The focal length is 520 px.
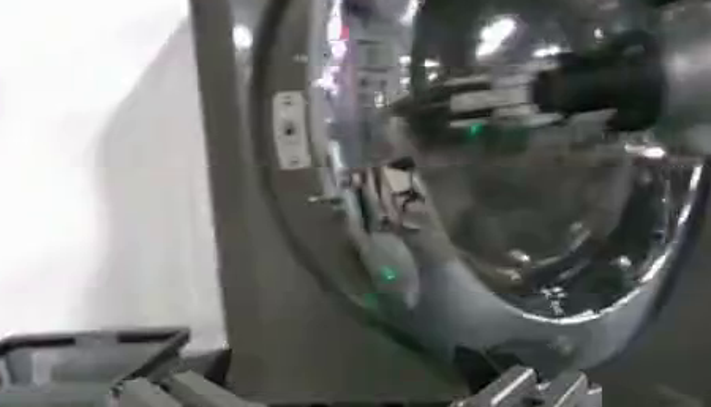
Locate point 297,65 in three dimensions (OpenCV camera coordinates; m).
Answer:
(-0.061, -0.143, 0.549)

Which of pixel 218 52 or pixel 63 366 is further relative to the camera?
pixel 63 366

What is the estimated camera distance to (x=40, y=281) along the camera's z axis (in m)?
1.125

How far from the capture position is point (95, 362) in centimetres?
96.3

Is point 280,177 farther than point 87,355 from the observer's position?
No

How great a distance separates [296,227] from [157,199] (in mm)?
751

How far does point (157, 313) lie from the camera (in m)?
1.175

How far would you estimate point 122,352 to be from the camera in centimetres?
96.3

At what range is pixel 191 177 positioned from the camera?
1.214 metres

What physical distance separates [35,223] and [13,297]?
0.174m

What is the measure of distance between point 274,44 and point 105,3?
2.777 ft

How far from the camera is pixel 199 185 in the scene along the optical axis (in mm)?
1219

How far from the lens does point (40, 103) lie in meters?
1.142

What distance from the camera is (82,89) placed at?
116.3 cm

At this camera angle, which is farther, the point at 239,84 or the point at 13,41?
the point at 13,41

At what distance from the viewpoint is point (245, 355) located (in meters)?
0.557

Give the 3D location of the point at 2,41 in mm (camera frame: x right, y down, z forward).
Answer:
(-784, -360, 1129)

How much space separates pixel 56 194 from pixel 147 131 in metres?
0.249

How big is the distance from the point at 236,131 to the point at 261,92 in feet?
0.161

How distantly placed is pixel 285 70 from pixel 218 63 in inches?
2.78

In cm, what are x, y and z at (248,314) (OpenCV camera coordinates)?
(-11.7, 12.1, 55.7)
